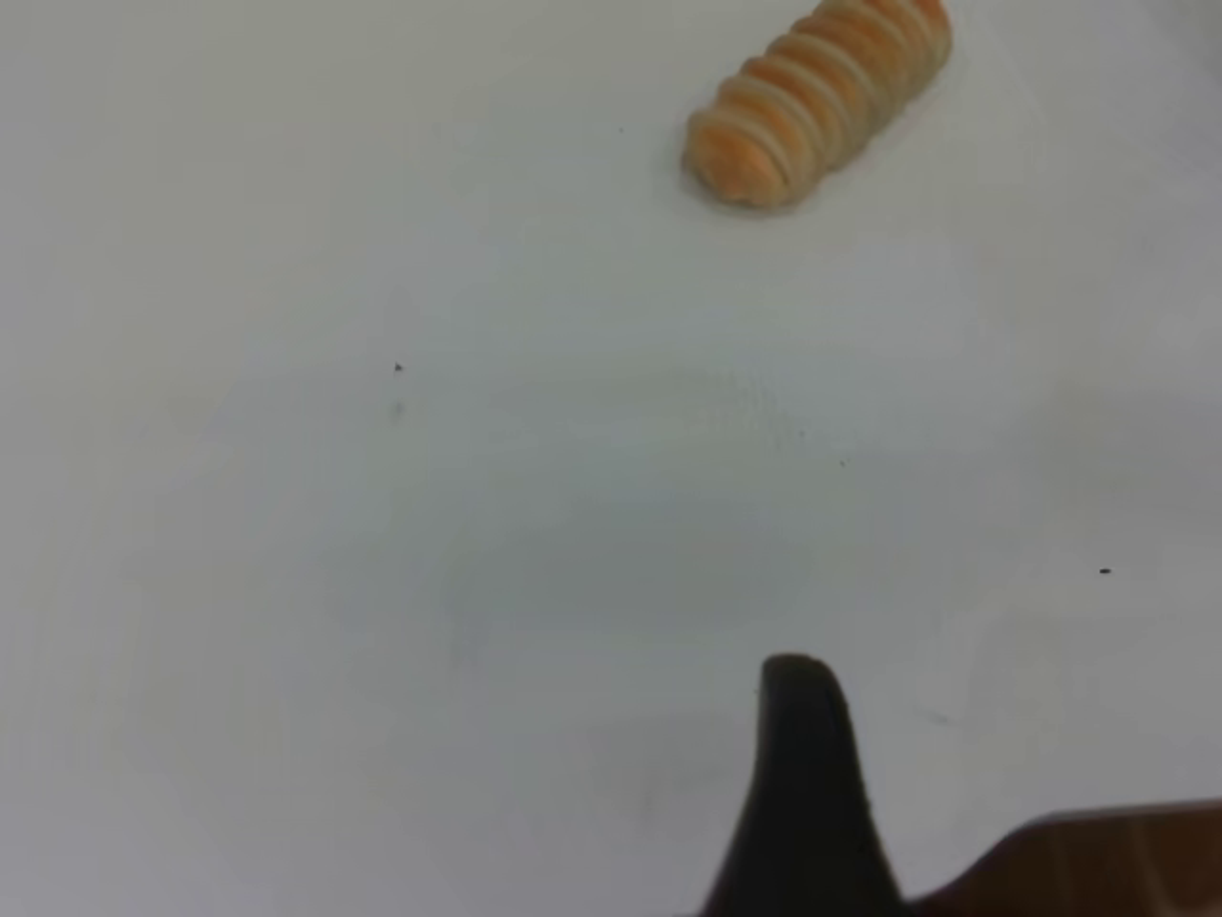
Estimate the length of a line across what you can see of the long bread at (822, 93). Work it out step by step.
Real size ≈ 6.3 cm
Opposite edges: (775, 41), (866, 143)
Apparent size = √((866 - 775)² + (143 - 41)²) = 137 px
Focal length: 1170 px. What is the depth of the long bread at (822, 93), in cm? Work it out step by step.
Depth = focal length · real size / apparent size = 1170 · 6.3 / 137 = 53.8 cm
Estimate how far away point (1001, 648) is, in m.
0.44
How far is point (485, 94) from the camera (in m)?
0.57
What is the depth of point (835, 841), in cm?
9.1
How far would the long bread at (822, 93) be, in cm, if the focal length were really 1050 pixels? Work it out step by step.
Depth = focal length · real size / apparent size = 1050 · 6.3 / 137 = 48.3 cm
